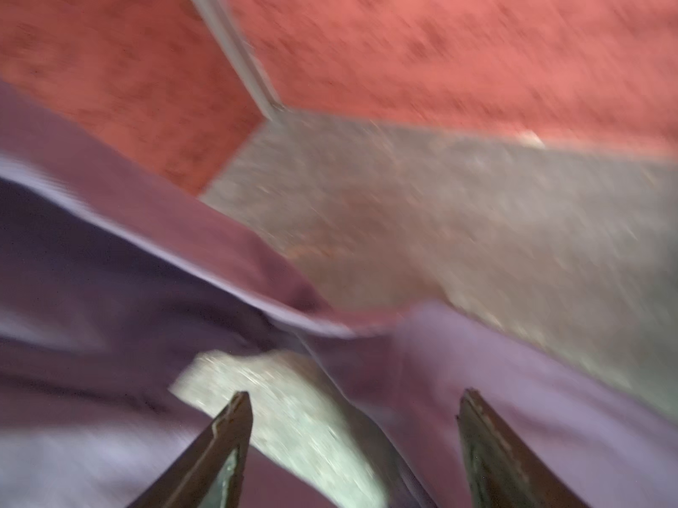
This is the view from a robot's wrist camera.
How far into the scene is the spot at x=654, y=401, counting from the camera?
~0.220 m.
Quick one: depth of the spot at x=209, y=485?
~0.072 m.
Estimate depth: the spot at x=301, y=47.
~0.531 m.
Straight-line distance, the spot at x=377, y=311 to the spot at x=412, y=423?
~0.116 m.
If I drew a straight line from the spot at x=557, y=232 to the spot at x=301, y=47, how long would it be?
~0.512 m.
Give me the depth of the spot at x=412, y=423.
~0.270 m.
